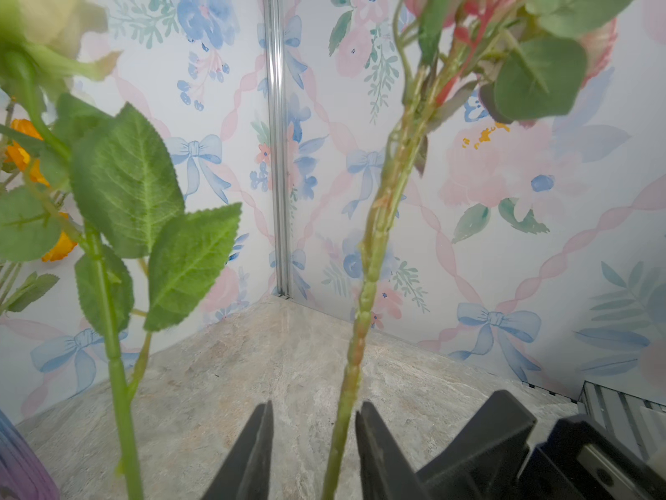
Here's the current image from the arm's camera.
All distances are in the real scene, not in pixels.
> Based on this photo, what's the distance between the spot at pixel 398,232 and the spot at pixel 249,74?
523 mm.
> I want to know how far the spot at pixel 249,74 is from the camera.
701 mm.
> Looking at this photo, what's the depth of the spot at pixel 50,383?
441 mm.
